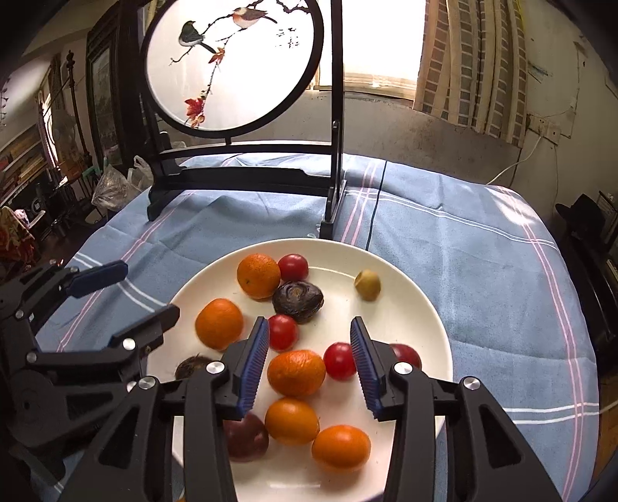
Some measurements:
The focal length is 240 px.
The white plate at pixel (x=416, y=309) sits, compared with the round painted screen, to the right in the photo.
The round painted screen, compared to the small yellow-green fruit at pixel (x=368, y=285), appears on the left side in the image.
To place the white plate at pixel (x=416, y=309) at the wrinkled mandarin, the robot would have to move it horizontally to the left in the image.
the depth move for the round painted screen to reach the wrinkled mandarin, relative to the camera, is closer
The side of the image the cherry tomato at pixel (x=338, y=361) must move toward to reach the round painted screen is the left.
the wrinkled mandarin is the destination; in depth from the camera, the small yellow-green fruit at pixel (x=368, y=285) goes closer
